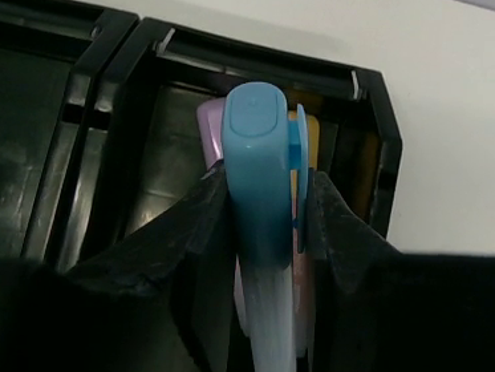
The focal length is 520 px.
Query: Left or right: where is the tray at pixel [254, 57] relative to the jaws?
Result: I'd say left.
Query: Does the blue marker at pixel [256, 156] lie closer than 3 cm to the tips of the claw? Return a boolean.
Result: False
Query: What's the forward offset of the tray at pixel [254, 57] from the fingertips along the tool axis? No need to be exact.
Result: It's 10 cm.
